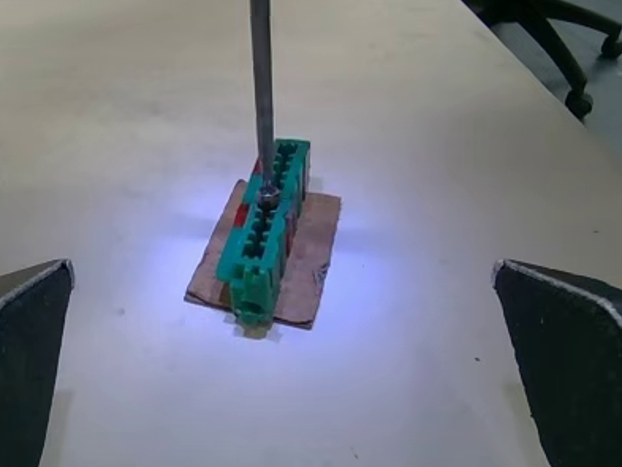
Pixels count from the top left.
- does the spot at pixel <573, 68> exceed 2800 mm in distance from the camera
Return JSON.
- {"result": false}
- how far away is the small green toothed plastic block near <266, 233> from the camera in this shot
(in millimeters) Return JSON.
- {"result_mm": 126}
- what depth is the spot at pixel <265, 333> at
(in millimeters) Return JSON.
- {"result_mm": 123}
